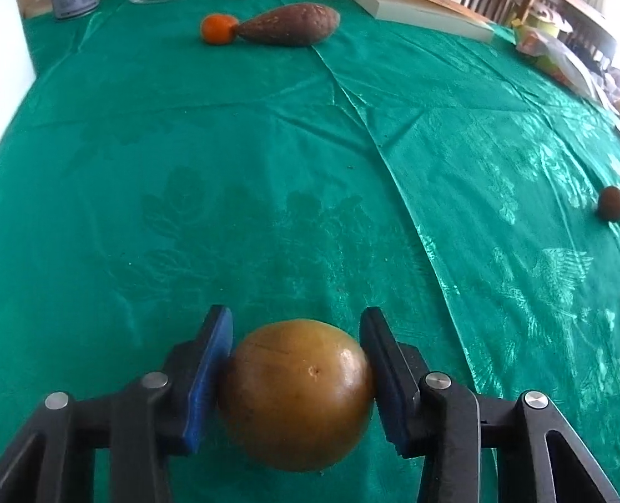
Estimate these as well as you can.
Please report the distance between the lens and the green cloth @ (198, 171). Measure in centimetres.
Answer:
Approx. 17 cm
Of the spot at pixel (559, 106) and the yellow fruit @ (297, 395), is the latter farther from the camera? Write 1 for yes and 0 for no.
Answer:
0
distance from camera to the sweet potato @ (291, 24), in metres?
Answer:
Approx. 0.24 m
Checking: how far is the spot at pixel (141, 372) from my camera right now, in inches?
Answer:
Approx. 4 in
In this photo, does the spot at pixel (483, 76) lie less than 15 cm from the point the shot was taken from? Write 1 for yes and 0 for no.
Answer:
0
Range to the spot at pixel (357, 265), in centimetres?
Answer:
Approx. 16 cm
